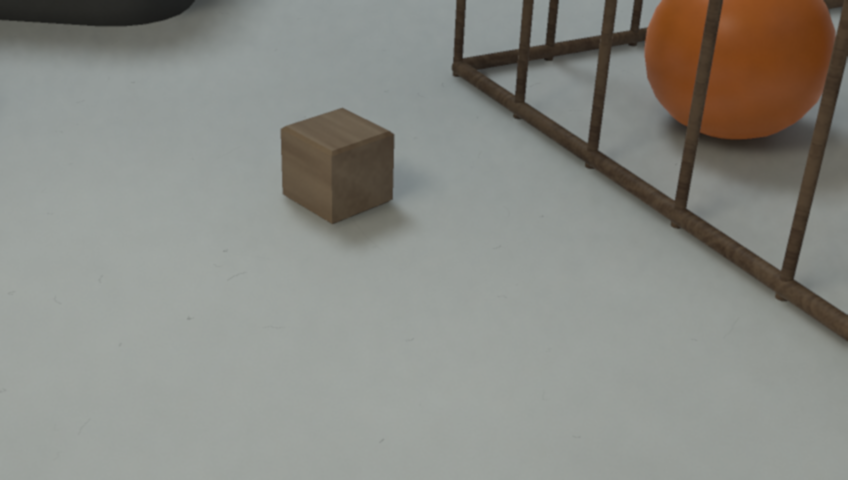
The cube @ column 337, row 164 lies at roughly 35 centimeters from the camera.
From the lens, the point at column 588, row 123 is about 43 centimeters away.
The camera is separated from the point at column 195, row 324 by 31 centimeters.
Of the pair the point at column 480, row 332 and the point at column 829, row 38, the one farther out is the point at column 829, row 38.
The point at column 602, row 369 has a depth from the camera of 30 centimeters.
